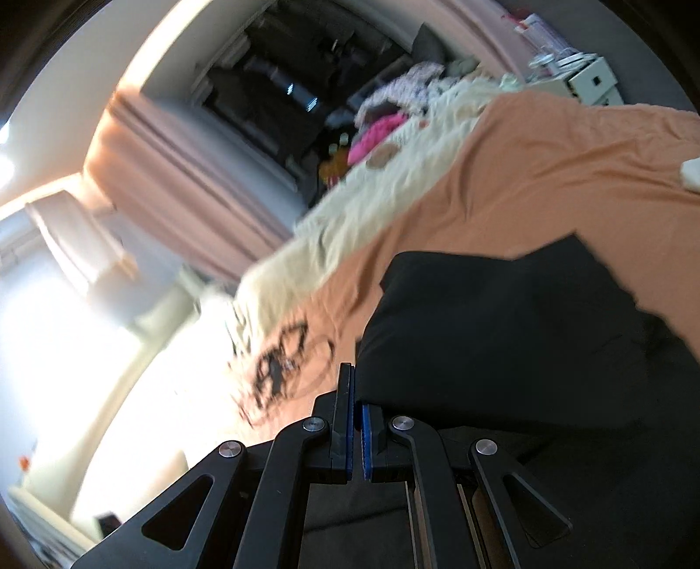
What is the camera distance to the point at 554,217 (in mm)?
311

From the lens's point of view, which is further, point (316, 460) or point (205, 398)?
point (205, 398)

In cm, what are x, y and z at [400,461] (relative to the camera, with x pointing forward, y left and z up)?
(6.7, -1.3, -4.5)

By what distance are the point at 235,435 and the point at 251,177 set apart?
1.482 m

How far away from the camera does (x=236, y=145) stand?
5.756 ft

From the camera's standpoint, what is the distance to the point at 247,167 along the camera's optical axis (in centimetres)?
156.7

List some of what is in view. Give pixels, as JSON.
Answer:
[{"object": "shirt", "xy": [503, 341]}]

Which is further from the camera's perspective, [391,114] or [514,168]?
[391,114]

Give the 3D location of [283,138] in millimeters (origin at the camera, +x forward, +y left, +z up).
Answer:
(1449, 448, 1047)

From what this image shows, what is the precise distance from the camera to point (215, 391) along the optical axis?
33.02 inches

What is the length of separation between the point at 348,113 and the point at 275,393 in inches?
86.72

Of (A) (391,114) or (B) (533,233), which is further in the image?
(A) (391,114)

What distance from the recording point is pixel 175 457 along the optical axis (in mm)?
744

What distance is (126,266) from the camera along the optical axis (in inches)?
45.41

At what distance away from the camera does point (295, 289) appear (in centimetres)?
94.9

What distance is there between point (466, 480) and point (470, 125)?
878mm

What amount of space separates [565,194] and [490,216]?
0.163 metres

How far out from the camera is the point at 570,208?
28.9 cm
